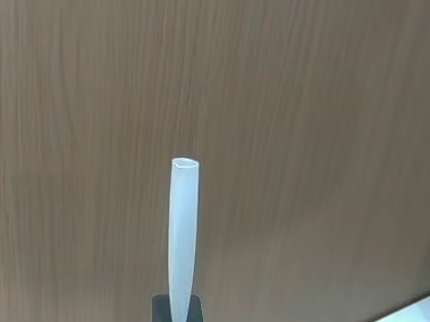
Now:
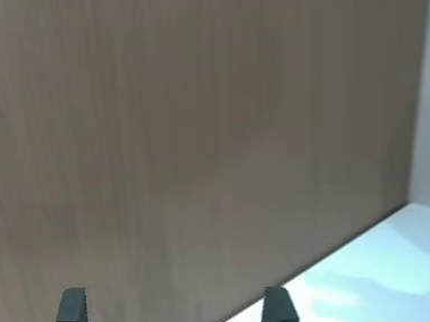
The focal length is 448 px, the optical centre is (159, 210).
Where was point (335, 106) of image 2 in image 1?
[396, 185]
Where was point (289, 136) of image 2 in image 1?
[346, 209]
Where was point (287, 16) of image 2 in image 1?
[375, 90]
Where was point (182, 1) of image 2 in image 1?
[279, 60]
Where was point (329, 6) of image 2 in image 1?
[416, 86]
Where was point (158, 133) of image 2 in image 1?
[223, 188]
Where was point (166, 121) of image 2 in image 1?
[233, 178]
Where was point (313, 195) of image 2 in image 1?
[353, 269]
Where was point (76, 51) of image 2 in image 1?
[166, 95]
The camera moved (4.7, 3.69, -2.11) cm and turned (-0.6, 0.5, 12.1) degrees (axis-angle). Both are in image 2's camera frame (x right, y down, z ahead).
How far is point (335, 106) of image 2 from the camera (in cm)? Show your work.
In image 1: (396, 185)
Lens distortion: small
Corrected for the turn = (396, 185) rotated by (0.6, -0.5, -12.1) degrees = (380, 132)
Disparity in x = 380 - 335 = 45 px
Pixels from centre = 380 - 159 = 221 px
Depth = (focal length · move right - pixels from centre · move ahead) / disparity = (448 · 4.7 - 221 · (-2.11)) / 45 = (2105.6 - (-466.31)) / 45 = 2571.91 / 45 = 57.2 cm
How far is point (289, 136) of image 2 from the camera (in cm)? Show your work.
In image 1: (346, 209)
Lens distortion: small
Corrected for the turn = (346, 209) rotated by (0.6, -0.5, -12.1) degrees = (337, 166)
Disparity in x = 337 - 289 = 48 px
Pixels from centre = 337 - 159 = 178 px
Depth = (focal length · move right - pixels from centre · move ahead) / disparity = (448 · 4.7 - 178 · (-2.11)) / 48 = (2105.6 - (-375.58)) / 48 = 2481.18 / 48 = 51.7 cm
